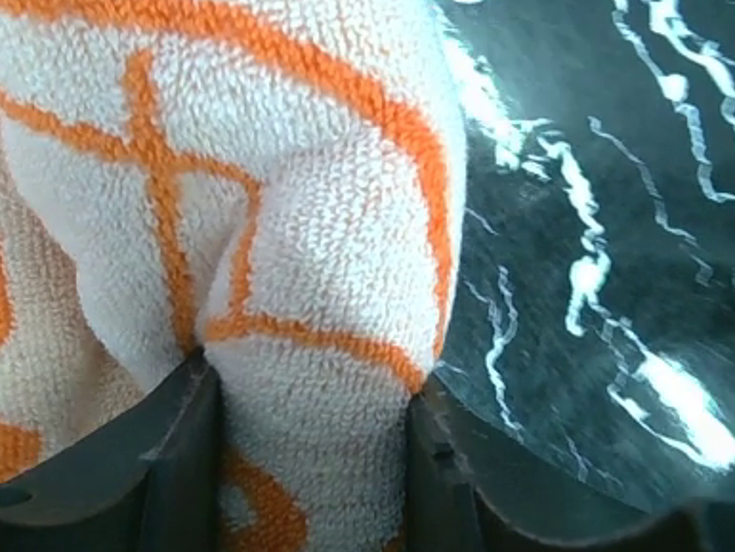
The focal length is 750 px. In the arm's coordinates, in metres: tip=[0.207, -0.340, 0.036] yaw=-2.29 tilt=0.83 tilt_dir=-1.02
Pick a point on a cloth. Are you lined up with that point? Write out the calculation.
Cloth: pixel (84, 98)
Spot straight below the gripper: (314, 372)
Offset right in the image ≈ -0.044 m
Offset up in the image ≈ 0.048 m
Image right, in the arm's axes = (cos(yaw), sin(yaw)) = (cos(-2.29), sin(-2.29)) = (-0.659, -0.752)
Image up, in the arm's axes = (-sin(yaw), cos(yaw)) = (0.752, -0.659)
Move = offset right * image right + offset up * image up = -0.044 * (-0.659, -0.752) + 0.048 * (0.752, -0.659) = (0.065, 0.001) m
New position = tip + move = (0.207, -0.340) + (0.065, 0.001) = (0.272, -0.339) m
Distance to move = sqrt(0.065^2 + 0.001^2) = 0.065 m
Lined up (within 0.02 m)? 0.065 >= 0.02, so no
